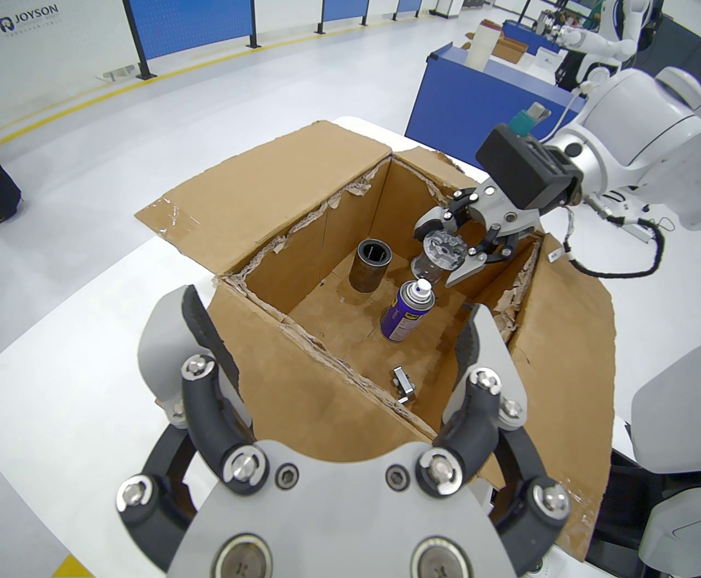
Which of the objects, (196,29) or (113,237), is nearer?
(113,237)

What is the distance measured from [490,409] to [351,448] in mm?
132

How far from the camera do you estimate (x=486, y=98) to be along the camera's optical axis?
2.921ft

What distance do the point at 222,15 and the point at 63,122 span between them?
191.6 centimetres

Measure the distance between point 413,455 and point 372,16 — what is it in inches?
259.32

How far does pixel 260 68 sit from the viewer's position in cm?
263.1

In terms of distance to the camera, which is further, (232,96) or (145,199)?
(232,96)

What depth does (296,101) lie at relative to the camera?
231.0 centimetres

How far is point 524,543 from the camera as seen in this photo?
0.05 m

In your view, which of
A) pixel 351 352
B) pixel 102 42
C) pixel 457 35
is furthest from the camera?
pixel 457 35

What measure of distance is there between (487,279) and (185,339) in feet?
1.36

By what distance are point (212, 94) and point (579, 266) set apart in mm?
2887

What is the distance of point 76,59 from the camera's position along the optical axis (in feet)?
5.63

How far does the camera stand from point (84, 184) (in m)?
1.38

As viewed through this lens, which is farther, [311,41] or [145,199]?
[311,41]

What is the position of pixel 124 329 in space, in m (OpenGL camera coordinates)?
(-0.285, -0.046, -0.333)

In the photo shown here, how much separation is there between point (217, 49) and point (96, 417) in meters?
3.87

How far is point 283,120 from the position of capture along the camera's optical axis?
2.08 metres

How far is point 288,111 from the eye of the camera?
2178mm

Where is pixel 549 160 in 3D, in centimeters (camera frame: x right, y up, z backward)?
(15.5, 10.0, -18.5)

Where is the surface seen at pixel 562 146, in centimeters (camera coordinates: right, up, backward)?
(21.5, 14.4, -23.8)

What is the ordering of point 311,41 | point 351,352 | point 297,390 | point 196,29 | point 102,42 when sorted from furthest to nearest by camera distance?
point 311,41 → point 196,29 → point 102,42 → point 351,352 → point 297,390

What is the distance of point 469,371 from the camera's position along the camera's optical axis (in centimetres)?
9.1
